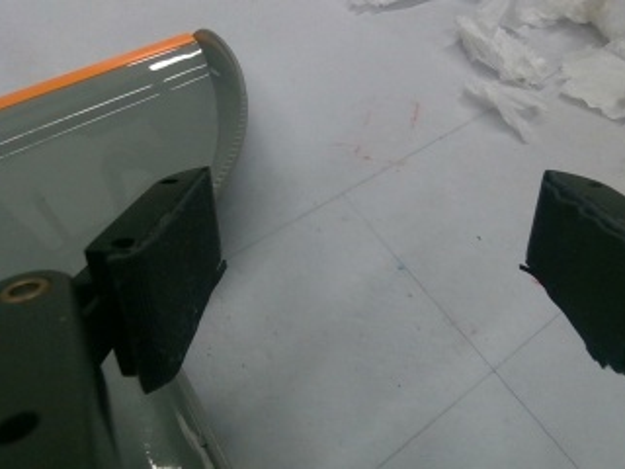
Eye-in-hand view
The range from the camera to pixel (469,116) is 20.6 cm.
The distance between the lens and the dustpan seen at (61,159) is 20.4 cm.
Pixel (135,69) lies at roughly 22.8 cm from the camera.
